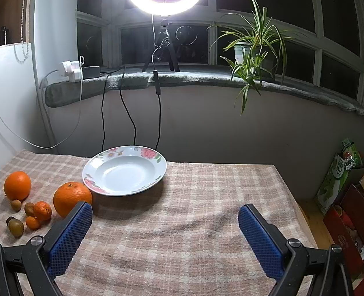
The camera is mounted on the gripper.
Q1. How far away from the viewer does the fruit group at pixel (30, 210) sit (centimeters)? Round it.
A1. 22

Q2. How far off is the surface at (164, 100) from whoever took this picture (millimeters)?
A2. 493

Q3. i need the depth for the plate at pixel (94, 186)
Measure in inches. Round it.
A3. 12

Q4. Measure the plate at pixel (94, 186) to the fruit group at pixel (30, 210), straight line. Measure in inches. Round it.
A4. 6

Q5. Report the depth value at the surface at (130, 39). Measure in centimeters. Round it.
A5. 108

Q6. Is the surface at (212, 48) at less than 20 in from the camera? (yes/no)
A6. No.

